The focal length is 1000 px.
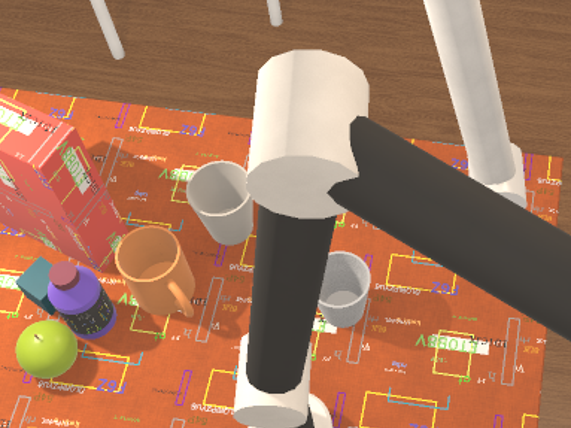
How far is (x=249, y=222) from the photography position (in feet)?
4.054

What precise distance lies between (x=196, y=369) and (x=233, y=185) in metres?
0.228

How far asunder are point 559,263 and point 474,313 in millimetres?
636

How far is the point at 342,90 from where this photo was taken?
1.932ft

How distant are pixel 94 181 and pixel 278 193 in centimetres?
59.9

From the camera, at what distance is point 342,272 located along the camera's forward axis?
3.851ft

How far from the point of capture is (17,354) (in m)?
1.163

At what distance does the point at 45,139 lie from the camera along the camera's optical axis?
1.077 metres

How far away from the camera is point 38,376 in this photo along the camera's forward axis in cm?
116.5

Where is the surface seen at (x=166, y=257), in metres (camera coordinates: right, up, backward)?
(-0.143, -0.053, -1.241)

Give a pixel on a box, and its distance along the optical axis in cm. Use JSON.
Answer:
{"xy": [24, 169], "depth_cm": 108.6}

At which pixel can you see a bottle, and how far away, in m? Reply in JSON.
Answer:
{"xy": [81, 300], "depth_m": 1.141}

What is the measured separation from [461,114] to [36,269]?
1.831 feet

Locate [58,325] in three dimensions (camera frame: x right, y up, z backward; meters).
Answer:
(-0.254, -0.127, -1.170)

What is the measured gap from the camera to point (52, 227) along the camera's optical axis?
1.207m

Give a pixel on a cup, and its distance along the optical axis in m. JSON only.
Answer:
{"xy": [343, 290], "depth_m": 1.202}

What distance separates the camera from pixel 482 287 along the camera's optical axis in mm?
573
